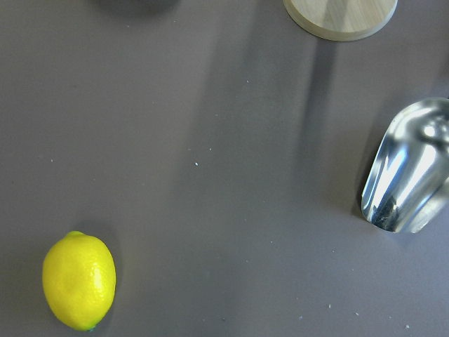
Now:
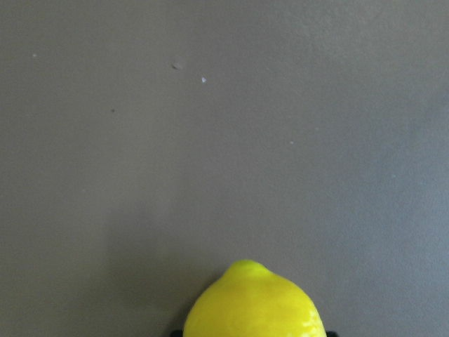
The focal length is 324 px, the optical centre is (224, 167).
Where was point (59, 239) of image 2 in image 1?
out of view
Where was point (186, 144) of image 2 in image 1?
[44, 188]
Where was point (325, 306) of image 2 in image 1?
[116, 249]
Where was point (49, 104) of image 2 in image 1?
out of view
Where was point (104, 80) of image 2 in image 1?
[5, 168]
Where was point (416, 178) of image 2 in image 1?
[150, 182]
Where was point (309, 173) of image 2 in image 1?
[101, 190]
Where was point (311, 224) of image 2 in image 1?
[105, 212]
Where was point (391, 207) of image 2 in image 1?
[140, 197]
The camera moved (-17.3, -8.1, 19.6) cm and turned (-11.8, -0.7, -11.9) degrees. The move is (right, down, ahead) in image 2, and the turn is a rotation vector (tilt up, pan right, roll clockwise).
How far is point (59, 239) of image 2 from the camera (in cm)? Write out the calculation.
Same point in image 1: out of view, so can't triangulate
Depth by eye ~ 16.4 cm
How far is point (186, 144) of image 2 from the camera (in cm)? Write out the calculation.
Same point in image 1: (44, 188)
Lens distortion: small
Without the rotation = (44, 188) rotated by (11.8, 0.7, 11.9) degrees = (52, 84)
Disparity in x = 52 - 186 = -134 px
Pixels from centre = 52 - 224 = -172 px
Depth = (focal length * move right - pixels from centre * move ahead) / disparity = (324 * (-17.3) - (-172) * 19.6) / (-134) = (-5605.2 - (-3371.2)) / (-134) = -2234 / (-134) = 16.7 cm
